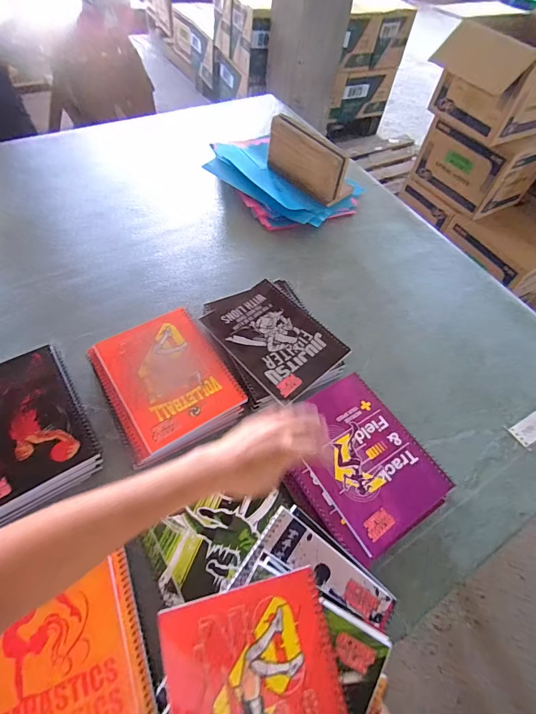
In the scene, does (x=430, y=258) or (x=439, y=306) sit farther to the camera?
(x=430, y=258)

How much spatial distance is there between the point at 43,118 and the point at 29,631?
2.118 m

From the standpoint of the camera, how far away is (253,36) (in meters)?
2.234

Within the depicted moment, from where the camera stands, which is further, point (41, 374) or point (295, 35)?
point (295, 35)

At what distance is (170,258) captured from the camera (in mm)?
714

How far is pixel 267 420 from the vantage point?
0.391 m

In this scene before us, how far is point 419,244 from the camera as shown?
82.3 centimetres

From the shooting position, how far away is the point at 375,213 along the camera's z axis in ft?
2.770

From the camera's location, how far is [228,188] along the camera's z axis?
0.853 m

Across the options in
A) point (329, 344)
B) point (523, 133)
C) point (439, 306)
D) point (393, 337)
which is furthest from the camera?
point (523, 133)

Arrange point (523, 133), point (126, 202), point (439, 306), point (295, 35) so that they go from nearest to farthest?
1. point (439, 306)
2. point (126, 202)
3. point (523, 133)
4. point (295, 35)

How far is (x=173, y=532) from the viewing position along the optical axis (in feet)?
1.361

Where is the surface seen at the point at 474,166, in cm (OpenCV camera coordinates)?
(92.4, -85.1, 162.1)

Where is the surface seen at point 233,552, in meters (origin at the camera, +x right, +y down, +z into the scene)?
(-0.039, 0.222, 0.410)

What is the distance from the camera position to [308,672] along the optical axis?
326mm

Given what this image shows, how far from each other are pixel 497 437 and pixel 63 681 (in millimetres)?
607

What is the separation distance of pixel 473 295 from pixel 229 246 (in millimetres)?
510

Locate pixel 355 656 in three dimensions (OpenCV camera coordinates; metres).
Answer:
(0.082, 0.280, 0.339)

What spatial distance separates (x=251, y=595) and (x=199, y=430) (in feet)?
0.681

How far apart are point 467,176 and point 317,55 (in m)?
1.205

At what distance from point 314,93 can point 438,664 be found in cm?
287.5

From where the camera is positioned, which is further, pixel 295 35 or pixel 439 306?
pixel 295 35

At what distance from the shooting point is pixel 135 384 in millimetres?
513
